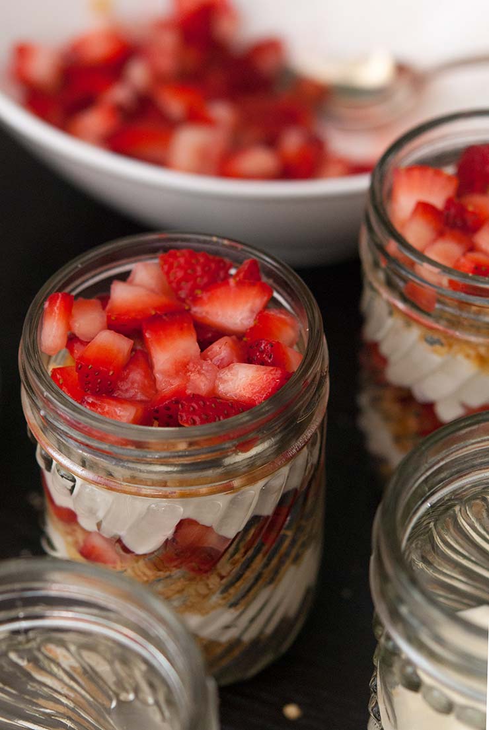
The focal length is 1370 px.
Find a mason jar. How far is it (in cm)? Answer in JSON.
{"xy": [195, 478], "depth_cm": 31.0}
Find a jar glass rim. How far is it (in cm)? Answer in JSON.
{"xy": [170, 433], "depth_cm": 30.2}
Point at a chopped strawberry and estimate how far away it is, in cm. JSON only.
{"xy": [230, 304], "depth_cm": 34.1}
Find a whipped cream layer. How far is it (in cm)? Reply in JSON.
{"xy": [168, 512], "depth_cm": 31.6}
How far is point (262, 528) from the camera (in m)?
0.331
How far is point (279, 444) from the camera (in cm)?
31.7
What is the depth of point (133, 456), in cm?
30.6
